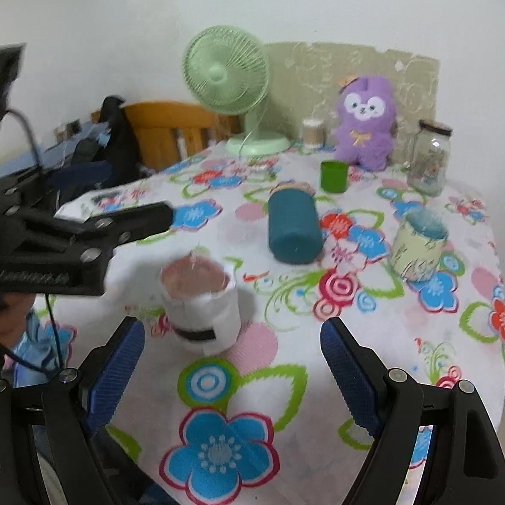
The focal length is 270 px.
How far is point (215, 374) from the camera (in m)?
0.22
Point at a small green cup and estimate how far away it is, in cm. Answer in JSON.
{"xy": [333, 170], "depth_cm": 41.8}
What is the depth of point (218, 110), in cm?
57.0
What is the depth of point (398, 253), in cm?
26.8
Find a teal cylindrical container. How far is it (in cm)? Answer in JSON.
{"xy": [294, 235], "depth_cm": 28.8}
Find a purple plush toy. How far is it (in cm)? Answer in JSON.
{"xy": [366, 108], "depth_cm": 45.8}
